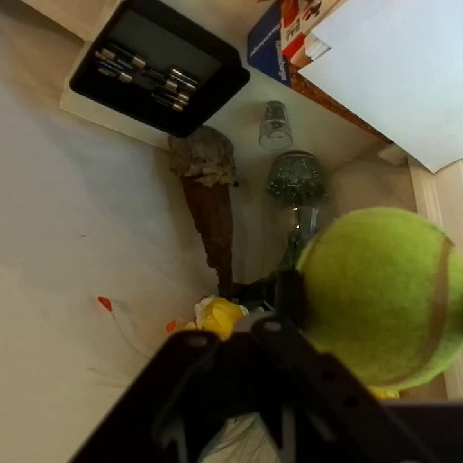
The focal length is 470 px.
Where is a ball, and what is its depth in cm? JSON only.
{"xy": [383, 289], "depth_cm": 14.1}
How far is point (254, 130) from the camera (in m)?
0.790
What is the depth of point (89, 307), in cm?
62.4
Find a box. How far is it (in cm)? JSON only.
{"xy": [222, 89], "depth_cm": 65.3}
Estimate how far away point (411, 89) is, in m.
0.549
